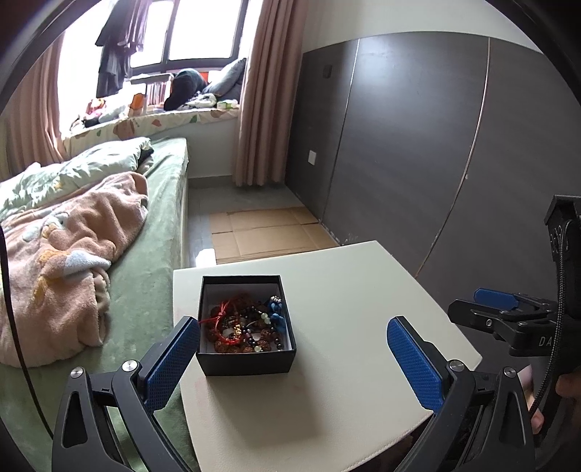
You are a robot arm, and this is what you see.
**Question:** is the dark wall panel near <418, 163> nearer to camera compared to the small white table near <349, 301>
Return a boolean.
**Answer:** false

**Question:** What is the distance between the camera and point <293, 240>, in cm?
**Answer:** 125.2 centimeters

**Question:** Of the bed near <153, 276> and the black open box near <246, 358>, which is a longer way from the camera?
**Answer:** the bed

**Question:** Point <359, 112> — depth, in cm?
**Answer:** 91.0 centimeters

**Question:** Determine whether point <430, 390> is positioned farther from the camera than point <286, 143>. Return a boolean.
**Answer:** false

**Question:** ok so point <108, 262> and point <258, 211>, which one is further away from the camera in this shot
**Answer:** point <258, 211>

